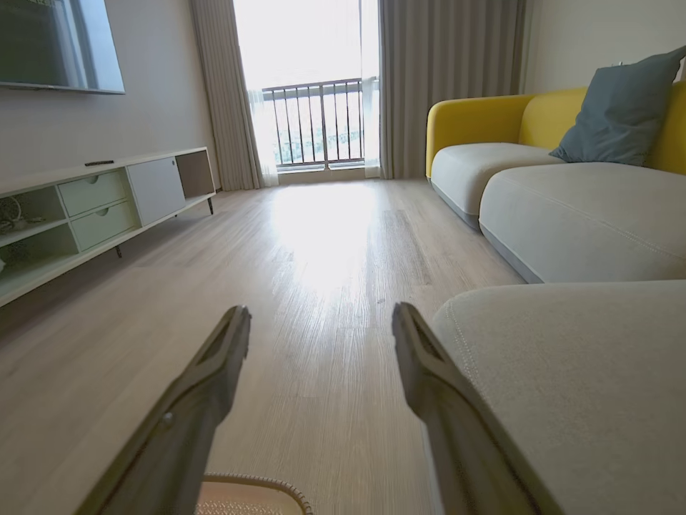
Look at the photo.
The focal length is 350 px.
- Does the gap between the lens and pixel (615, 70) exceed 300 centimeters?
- Nope.
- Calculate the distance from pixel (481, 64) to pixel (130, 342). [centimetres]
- Roughly 343.0 centimeters.
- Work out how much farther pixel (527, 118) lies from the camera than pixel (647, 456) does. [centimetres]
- Roughly 212.1 centimeters.
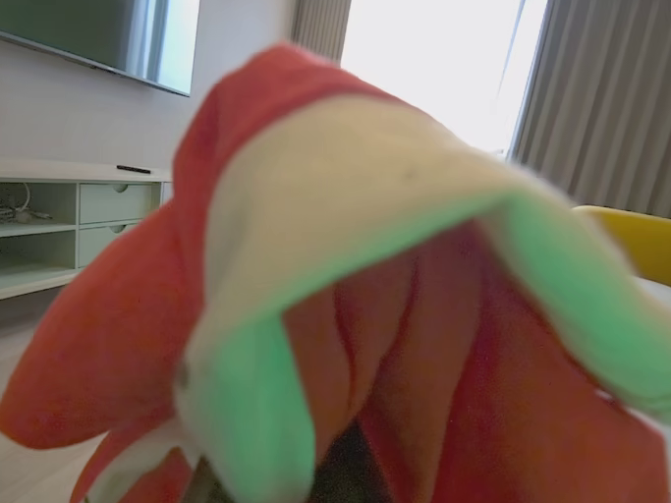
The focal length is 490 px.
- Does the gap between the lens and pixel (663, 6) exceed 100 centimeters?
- Yep.
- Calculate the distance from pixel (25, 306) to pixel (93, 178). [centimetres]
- Roughly 54.6 centimeters.
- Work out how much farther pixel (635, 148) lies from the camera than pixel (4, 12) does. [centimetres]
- Roughly 182.2 centimeters.
